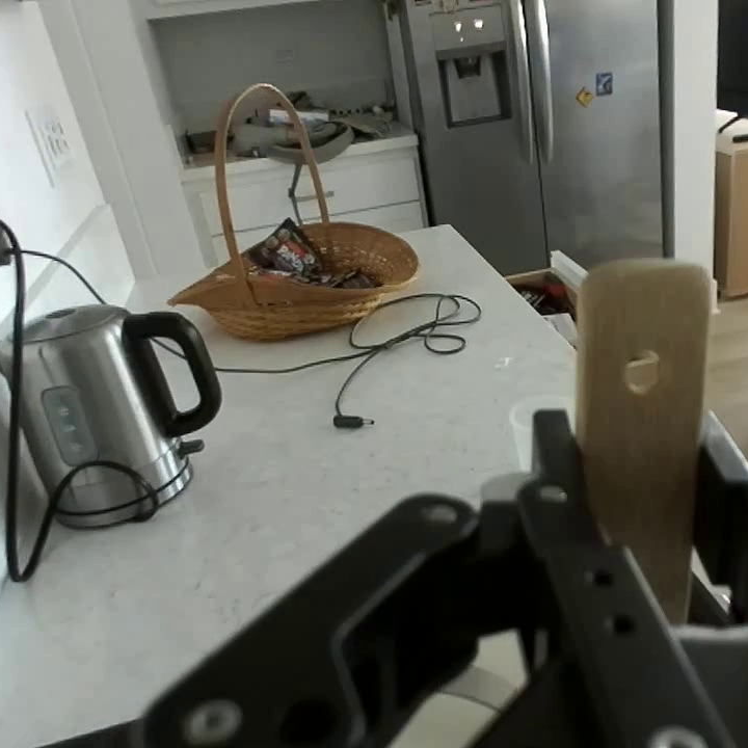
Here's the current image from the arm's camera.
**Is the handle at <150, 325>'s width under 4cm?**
No

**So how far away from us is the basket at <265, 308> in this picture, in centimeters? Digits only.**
106.3

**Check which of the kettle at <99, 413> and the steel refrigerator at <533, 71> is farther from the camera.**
steel refrigerator

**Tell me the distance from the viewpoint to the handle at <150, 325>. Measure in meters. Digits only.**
0.723

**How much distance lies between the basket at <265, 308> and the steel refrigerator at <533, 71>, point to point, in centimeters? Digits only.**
184.5

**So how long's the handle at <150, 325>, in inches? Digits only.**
4.8

